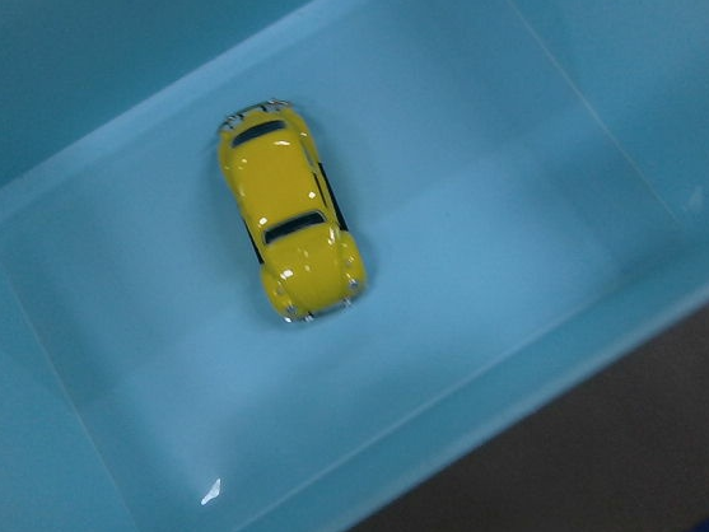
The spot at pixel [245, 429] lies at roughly 293 millimetres from the camera.
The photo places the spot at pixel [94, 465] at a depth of 290 millimetres.
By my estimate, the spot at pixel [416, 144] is 311 millimetres from the camera.
